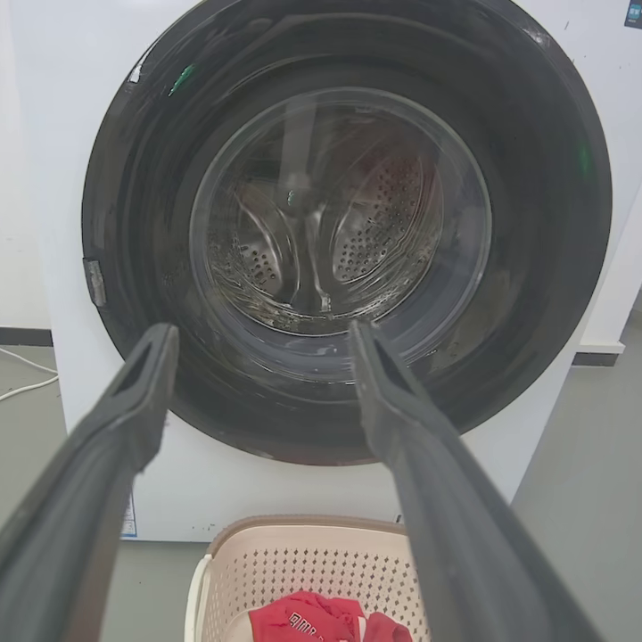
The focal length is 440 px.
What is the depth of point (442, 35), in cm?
33.4
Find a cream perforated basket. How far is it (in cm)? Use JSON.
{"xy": [277, 555], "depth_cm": 56.4}
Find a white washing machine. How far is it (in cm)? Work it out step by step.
Location: (349, 159)
Edge pixels: (45, 270), (601, 270)
Size in pixels = 601 - 45 = 556 px
Actual size: about 55.1 cm
Depth = focal length * actual size / size in pixels = 440 * 55.1 / 556 = 43.6 cm
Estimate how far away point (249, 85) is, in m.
0.373
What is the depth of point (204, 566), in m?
0.472
